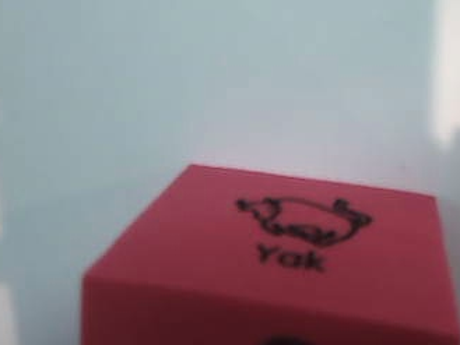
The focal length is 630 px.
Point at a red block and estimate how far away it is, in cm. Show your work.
Position in the image: (270, 320)
Edge pixels: (83, 317), (456, 317)
Apparent size = 456 − 83 = 373 px
Physical size ≈ 4.9 cm
Depth = focal length × physical size / apparent size = 630 × 4.9 / 373 = 8.3 cm
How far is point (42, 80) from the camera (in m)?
0.131
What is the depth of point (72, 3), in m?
0.126
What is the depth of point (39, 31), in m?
0.128
